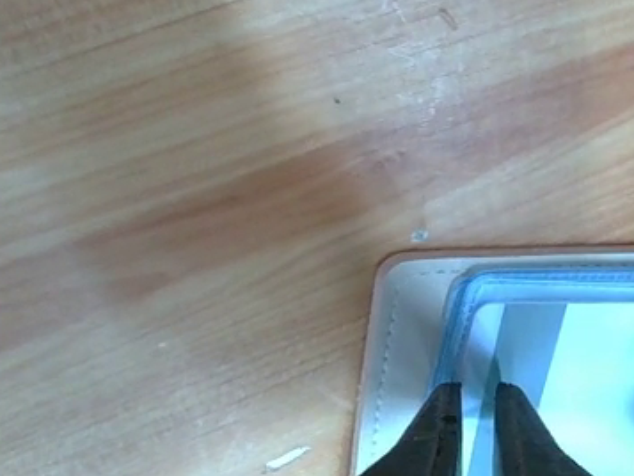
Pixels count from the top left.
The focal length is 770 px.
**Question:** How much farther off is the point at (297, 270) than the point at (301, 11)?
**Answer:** 22mm

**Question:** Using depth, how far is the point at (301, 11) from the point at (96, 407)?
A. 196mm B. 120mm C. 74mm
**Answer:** C

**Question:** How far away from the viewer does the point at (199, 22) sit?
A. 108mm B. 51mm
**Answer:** A

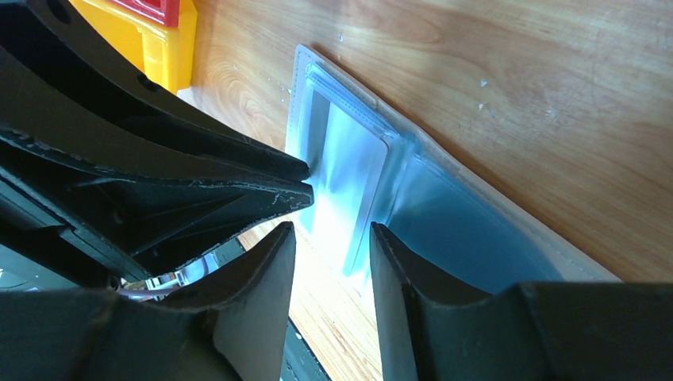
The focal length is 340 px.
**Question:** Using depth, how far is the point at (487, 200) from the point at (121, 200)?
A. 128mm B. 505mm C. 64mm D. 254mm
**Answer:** A

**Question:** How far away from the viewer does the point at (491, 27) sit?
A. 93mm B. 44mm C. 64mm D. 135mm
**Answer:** A

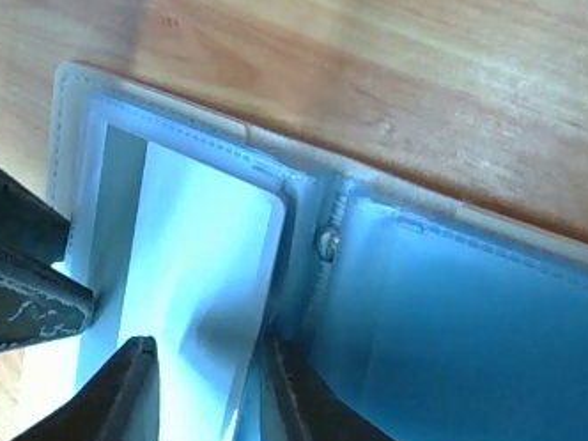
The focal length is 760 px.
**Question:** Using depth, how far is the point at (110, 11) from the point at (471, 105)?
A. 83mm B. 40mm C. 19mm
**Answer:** A

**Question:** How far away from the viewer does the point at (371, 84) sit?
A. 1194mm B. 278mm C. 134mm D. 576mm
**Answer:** C

